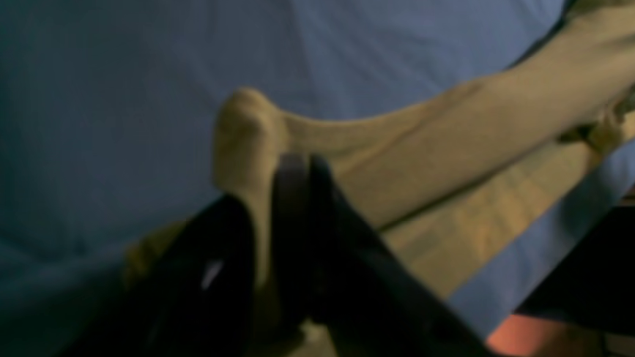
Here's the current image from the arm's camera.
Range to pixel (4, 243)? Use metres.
0.120 metres
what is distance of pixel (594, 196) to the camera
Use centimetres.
41.6 centimetres
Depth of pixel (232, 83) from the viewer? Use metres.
0.176 metres
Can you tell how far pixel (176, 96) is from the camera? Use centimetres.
16.0 centimetres
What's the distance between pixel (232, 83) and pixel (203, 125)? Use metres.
0.024 metres
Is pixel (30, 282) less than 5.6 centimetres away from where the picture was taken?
no
